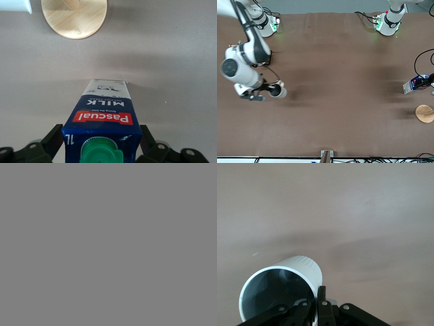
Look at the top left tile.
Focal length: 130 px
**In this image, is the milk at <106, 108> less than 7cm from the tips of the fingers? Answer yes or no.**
yes

